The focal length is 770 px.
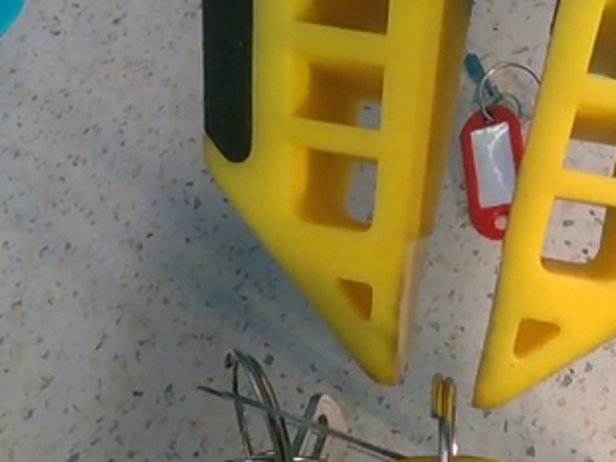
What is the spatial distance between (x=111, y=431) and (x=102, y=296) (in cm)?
5.1

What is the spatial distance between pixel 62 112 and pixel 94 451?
5.84 inches

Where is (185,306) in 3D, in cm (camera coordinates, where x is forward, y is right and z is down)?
(28.3, -4.2, 2.6)

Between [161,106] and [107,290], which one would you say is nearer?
[107,290]

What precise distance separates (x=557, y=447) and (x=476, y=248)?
0.224 ft

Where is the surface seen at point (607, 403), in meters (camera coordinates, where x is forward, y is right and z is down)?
(0.214, 0.087, 0.050)

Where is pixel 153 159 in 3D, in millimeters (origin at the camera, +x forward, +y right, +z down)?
(317, -59, -28)

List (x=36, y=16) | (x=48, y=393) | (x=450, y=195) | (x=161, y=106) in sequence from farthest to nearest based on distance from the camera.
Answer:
(x=36, y=16)
(x=161, y=106)
(x=48, y=393)
(x=450, y=195)

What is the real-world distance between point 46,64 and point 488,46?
20.0cm

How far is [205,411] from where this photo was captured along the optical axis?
0.26m

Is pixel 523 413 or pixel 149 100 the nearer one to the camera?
pixel 523 413

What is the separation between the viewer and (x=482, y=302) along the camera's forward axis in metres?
0.24

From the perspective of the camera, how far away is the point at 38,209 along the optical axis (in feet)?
1.08

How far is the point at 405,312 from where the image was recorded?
98 mm

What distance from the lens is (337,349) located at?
25.4 centimetres

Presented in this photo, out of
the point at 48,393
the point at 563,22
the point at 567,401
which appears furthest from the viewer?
the point at 48,393

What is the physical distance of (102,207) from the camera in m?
0.32

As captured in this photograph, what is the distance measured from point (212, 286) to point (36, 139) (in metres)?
0.12

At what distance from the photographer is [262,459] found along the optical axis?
237 millimetres

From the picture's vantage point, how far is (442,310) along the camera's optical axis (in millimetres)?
246

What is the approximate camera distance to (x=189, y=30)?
0.34m

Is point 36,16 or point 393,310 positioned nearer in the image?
point 393,310

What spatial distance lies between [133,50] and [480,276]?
0.19 meters
